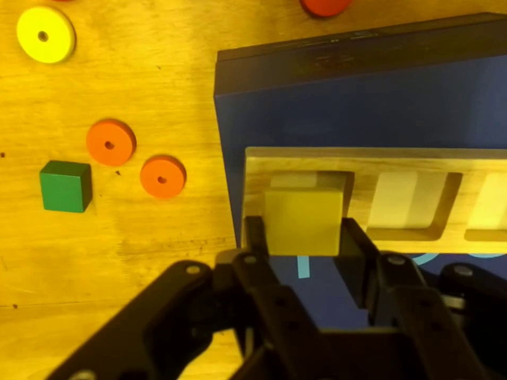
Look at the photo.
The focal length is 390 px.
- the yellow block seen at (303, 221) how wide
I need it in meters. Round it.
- 0.03 meters, roughly.
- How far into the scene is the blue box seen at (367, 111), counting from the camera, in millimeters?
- The camera is 177 millimeters from the blue box seen at (367, 111).
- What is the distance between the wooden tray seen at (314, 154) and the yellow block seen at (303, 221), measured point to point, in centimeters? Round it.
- Best guess: 4 centimeters.
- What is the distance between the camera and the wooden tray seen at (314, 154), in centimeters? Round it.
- It's roughly 18 centimeters from the lens.
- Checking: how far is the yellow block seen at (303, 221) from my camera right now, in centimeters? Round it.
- The camera is 16 centimeters from the yellow block seen at (303, 221).
